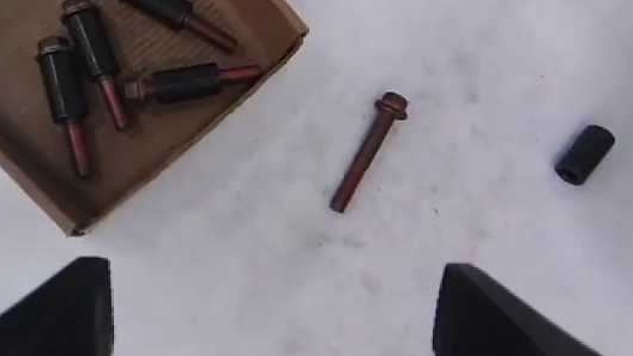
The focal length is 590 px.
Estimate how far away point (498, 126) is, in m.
0.354
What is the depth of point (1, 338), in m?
0.084
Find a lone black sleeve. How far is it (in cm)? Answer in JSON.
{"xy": [584, 154], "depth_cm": 34.5}
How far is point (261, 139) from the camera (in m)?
0.328
